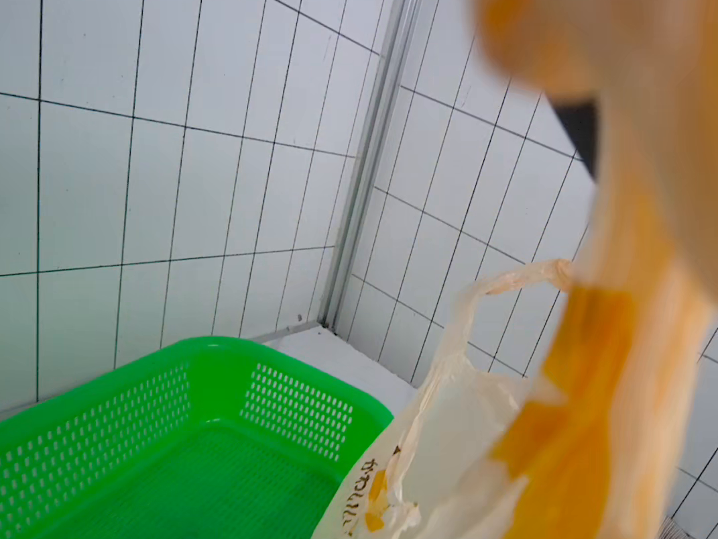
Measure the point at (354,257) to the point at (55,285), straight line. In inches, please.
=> 18.1
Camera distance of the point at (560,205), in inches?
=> 25.8
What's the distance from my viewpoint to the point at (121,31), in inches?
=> 20.6
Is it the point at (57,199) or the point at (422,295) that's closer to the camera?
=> point at (57,199)
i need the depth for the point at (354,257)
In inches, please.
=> 35.4
